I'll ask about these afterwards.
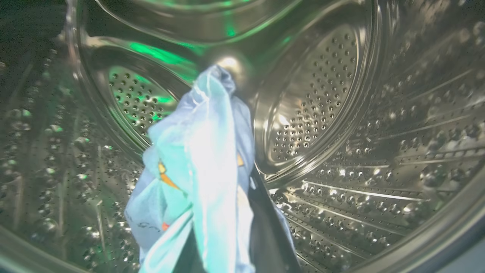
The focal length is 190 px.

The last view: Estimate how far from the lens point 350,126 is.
12.6 inches

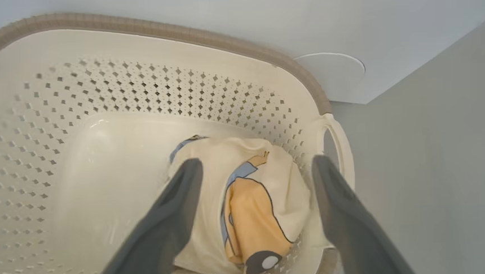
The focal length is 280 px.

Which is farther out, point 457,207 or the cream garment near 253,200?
point 457,207

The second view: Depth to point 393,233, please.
14.3 inches

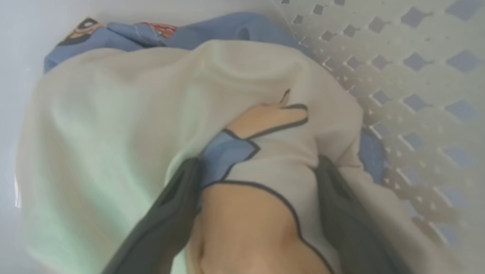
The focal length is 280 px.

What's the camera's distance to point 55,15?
5.3 inches

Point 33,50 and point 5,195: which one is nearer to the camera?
point 33,50

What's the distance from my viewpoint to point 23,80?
5.8 inches

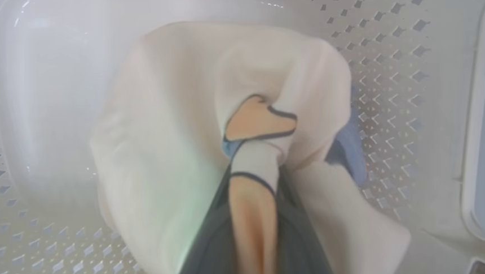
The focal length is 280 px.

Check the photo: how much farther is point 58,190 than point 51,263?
1.4 inches

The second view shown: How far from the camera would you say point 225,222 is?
9.6 inches

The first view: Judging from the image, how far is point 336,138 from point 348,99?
2.8 inches

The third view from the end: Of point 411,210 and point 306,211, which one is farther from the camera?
point 411,210

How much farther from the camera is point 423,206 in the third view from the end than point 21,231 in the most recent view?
6.8 inches

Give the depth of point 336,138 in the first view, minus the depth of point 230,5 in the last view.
5.8 inches

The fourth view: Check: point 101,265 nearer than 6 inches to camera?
no

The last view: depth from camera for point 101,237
8.4 inches

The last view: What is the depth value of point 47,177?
8.9 inches

